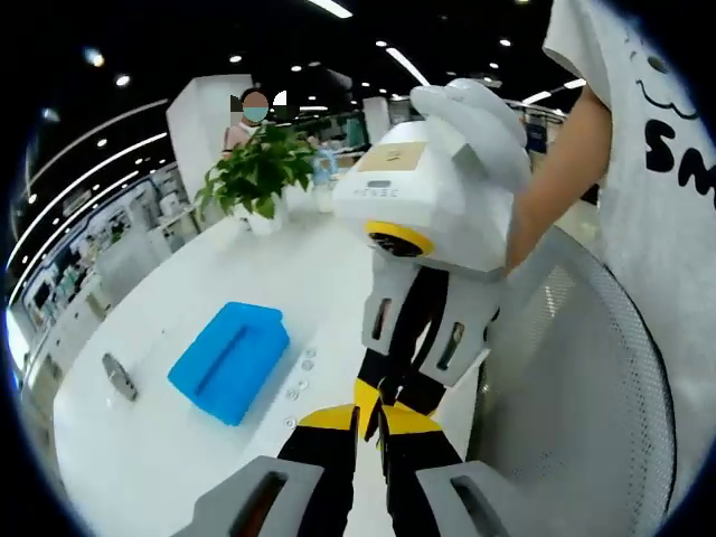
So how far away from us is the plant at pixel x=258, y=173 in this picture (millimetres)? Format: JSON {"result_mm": 503}
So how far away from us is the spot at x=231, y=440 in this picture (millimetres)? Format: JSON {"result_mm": 202}
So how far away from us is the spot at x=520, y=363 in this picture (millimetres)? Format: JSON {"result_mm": 214}
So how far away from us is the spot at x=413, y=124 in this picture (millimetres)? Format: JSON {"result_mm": 79}
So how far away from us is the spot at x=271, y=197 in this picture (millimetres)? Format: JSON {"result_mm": 562}
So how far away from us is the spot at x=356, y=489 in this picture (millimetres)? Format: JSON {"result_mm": 163}
